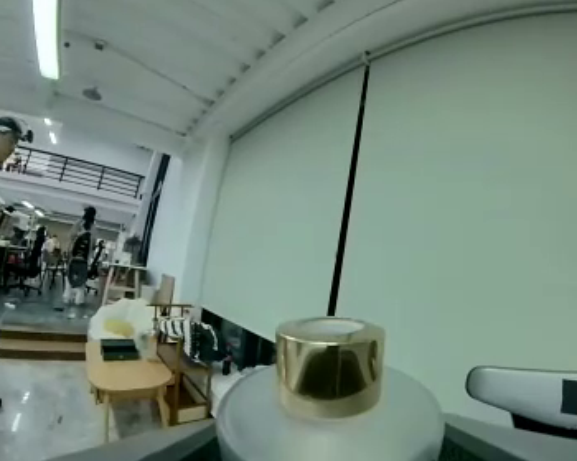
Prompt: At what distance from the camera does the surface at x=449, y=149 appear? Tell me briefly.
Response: The surface at x=449, y=149 sits about 3.1 ft away.

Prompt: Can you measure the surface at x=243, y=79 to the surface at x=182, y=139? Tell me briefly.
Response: Just about 5.3 ft.

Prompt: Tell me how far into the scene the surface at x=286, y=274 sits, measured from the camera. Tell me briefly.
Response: About 4.9 ft.

